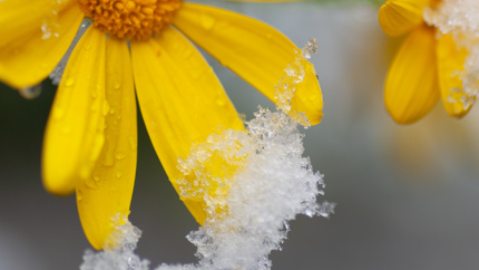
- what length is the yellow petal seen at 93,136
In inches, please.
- Roughly 0.8 in at its longest.
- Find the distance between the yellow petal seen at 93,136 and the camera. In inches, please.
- Somewhere near 2.8 in.
